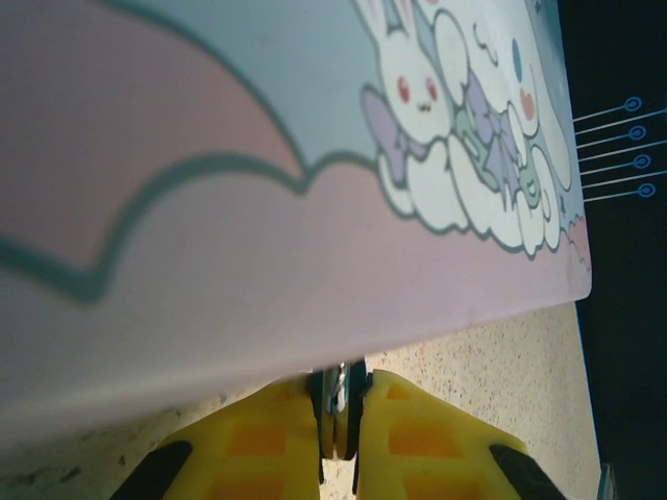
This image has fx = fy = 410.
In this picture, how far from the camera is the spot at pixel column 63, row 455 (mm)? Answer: About 75 millimetres
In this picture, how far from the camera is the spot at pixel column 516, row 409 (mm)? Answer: About 282 millimetres
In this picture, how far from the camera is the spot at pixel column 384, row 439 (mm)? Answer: About 64 millimetres
